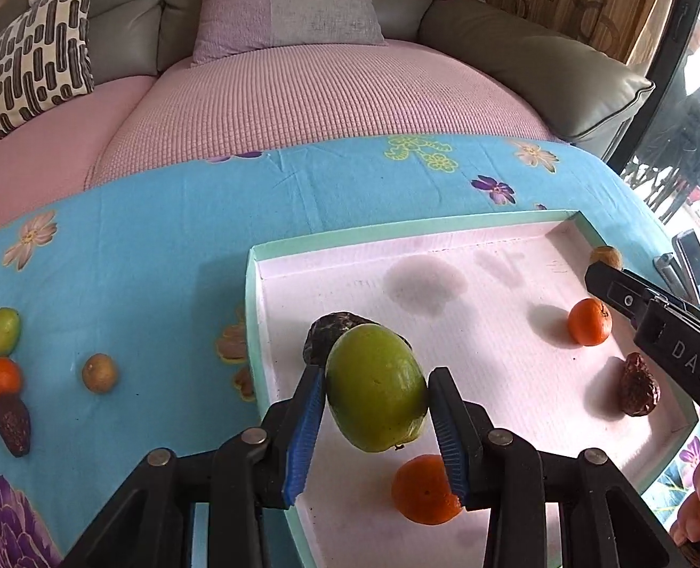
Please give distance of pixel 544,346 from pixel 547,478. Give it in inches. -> approximately 7in
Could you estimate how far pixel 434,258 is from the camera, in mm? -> approximately 238mm
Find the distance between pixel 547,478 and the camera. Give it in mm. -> approximately 59mm
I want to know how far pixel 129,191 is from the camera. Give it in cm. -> approximately 26cm
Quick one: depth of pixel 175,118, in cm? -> approximately 36cm
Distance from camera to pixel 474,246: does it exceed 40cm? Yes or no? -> no
